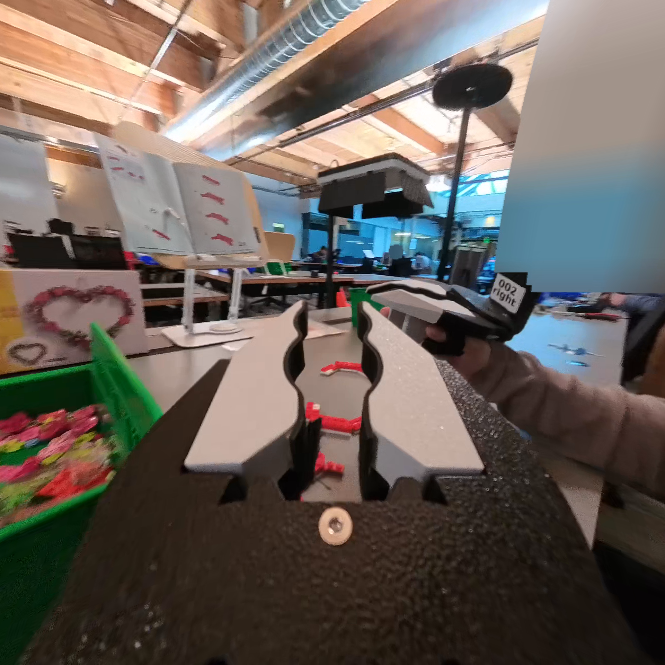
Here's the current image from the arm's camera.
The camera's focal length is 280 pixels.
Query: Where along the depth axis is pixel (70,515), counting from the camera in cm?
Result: 9.4
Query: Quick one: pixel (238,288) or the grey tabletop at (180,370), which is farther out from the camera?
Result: pixel (238,288)
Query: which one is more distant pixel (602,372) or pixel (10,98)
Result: pixel (10,98)
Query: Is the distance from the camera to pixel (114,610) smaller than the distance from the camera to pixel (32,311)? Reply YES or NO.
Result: YES
